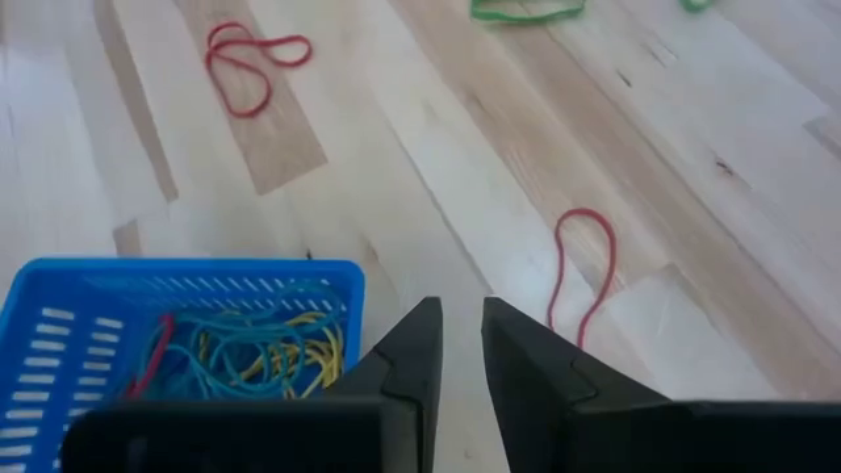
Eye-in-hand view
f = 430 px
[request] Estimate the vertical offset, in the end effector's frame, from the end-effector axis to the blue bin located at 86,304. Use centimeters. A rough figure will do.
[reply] Down: 4 cm
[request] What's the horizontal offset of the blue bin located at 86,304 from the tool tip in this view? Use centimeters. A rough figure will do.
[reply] Left: 17 cm
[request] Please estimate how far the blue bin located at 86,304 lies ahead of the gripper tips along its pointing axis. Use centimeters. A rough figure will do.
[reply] 8 cm
